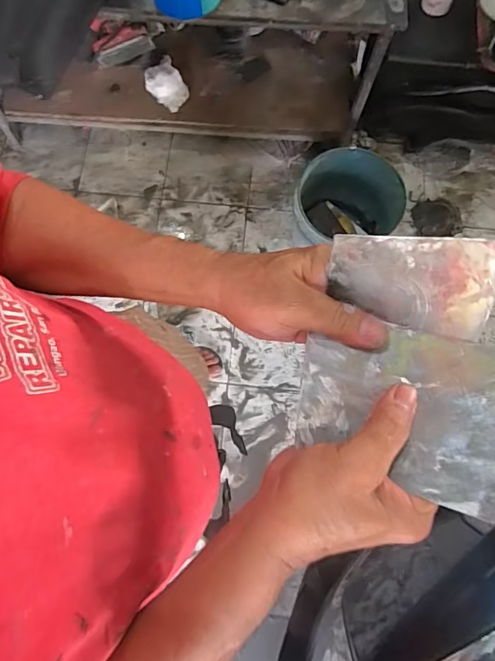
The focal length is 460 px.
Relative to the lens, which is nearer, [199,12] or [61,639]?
[61,639]

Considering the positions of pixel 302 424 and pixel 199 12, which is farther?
pixel 199 12

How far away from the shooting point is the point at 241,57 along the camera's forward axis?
5.005 feet

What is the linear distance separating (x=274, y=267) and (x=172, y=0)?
0.985m

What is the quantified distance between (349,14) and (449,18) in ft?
1.705

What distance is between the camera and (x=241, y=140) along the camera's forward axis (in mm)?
1631

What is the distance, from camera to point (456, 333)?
11.68 inches

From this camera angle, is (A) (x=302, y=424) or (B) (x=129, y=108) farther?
(B) (x=129, y=108)

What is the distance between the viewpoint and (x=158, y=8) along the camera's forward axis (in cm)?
101.1

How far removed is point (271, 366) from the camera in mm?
1497

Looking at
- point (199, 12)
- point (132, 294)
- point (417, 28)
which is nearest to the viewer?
point (132, 294)

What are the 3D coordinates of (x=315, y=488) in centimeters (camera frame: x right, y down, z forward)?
(3.7, 8.6, 26.4)

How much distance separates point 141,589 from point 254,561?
0.100 m

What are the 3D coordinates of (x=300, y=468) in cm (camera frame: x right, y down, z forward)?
(3.0, 7.8, 27.5)

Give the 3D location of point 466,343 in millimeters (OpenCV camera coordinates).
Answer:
(137, 7, 297)

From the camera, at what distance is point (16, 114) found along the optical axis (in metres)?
1.501

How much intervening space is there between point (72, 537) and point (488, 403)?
0.831 ft

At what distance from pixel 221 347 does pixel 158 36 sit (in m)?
1.123

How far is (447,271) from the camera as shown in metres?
0.273

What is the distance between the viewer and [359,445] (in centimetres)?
26.6

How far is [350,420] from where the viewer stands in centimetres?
30.1

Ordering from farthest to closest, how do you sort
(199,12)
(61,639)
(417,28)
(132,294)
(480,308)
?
(417,28)
(199,12)
(132,294)
(480,308)
(61,639)

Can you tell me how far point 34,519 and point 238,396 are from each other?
4.047 feet
